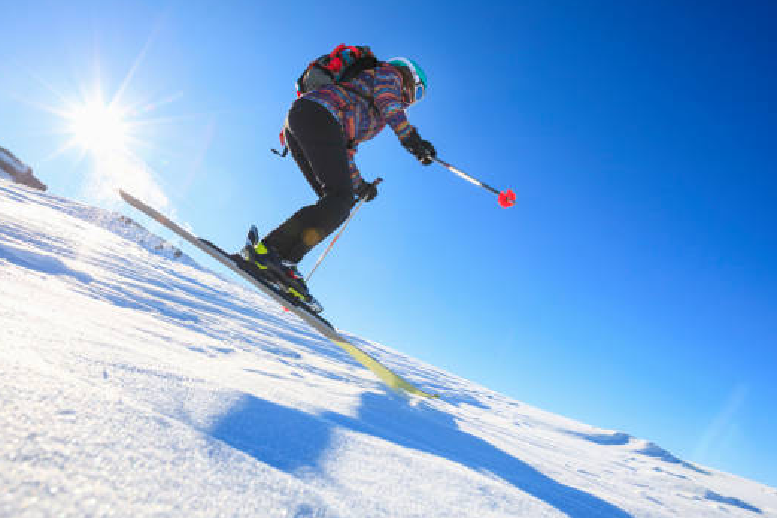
[request] Guess how far the skier at pixel (333, 160) is from the lens. Roughly is fine.
[reply] roughly 186 cm
[request] Work out how far the colorful ski jacket at pixel (366, 108) is from the camera's viewpoint. Roughly is fine.
[reply] roughly 204 cm
[request] What's the spatial distance between the colorful ski jacket at pixel (366, 108) and the black ski pant at pixel (321, 176)? Roughly is fine.
[reply] roughly 42 cm
[request] What distance separates the black ski pant at pixel (321, 176) from the camera? Roughly is fine.
[reply] roughly 188 cm
[request] distance camera the ski at pixel (284, 300)
Roughly is fine.
[reply] roughly 203 cm
